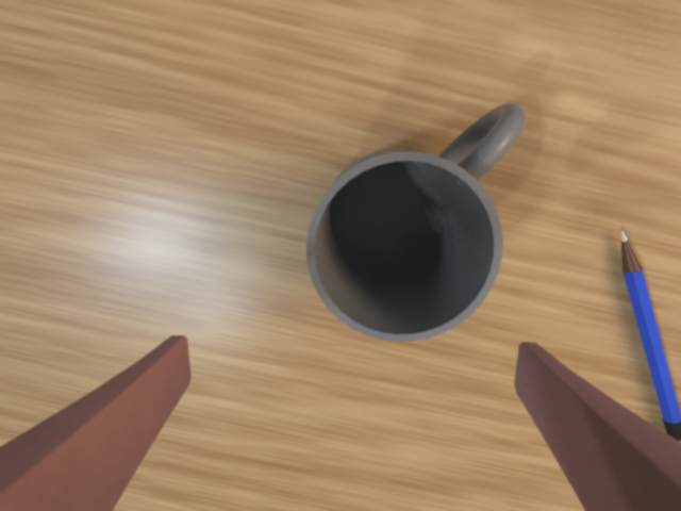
Operator: how far away is the mug at 413,234 from the camera in this shot
Robot: 0.228 metres
Operator: What's the straight distance from the pencil at 650,340 over to the mug at 413,234?
Robot: 0.148 metres
Operator: I'm checking: the pencil at 650,340 further than 0.4 metres from the camera?
Robot: Nope
Operator: Give me the depth of the surface at 617,278.
Robot: 0.233 metres
Operator: Is distance camera to the surface at 108,135 smaller than 0.46 metres?
Robot: Yep
Operator: What's the distance to the surface at 516,418 from the camera position?
Robot: 0.258 metres
Operator: For this image, is the camera closer to the surface at 345,149 or not, when compared with the surface at 428,317?
Robot: Nope
